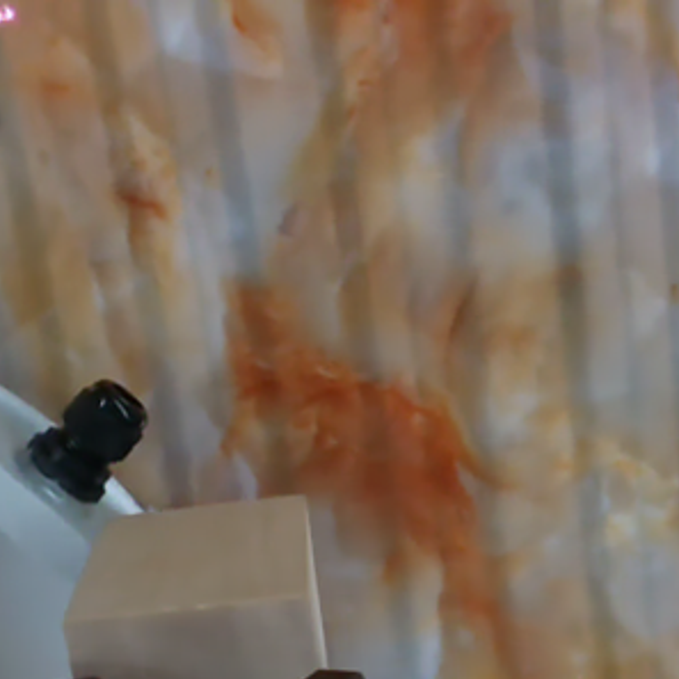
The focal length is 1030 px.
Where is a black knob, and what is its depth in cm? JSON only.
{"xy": [76, 449], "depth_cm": 32.9}
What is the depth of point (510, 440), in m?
0.408
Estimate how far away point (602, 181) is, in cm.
38.7
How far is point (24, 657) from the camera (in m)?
0.429
